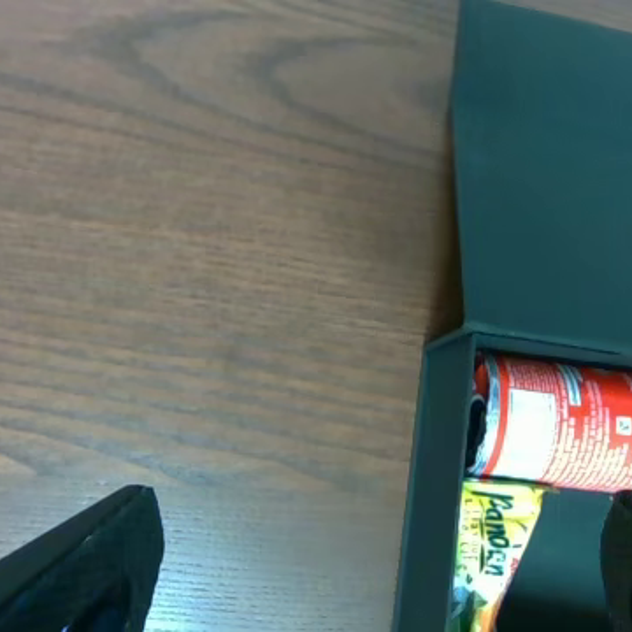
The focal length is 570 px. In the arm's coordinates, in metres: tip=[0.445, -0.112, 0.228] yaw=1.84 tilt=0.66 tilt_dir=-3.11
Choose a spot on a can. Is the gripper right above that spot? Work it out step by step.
Can: at (574, 423)
Where the gripper would land: (300, 448)
Error right in the picture ≈ 0.127 m
Error up in the picture ≈ 0.015 m
Picture right, in the arm's axes = (cos(yaw), sin(yaw)) = (cos(1.84), sin(1.84)) = (-0.266, 0.964)
Picture up, in the arm's axes = (-sin(yaw), cos(yaw)) = (-0.964, -0.266)
Move = error right × picture right + error up × picture up = 0.127 × (-0.266, 0.964) + 0.015 × (-0.964, -0.266) = (-0.048, 0.118) m
Target = tip + move = (0.445, -0.112) + (-0.048, 0.118) = (0.397, 0.006) m
Length of the move = √((-0.048)² + 0.118²) = 0.127 m
Lined up (within 0.02 m)? 0.127 ≥ 0.02, so no
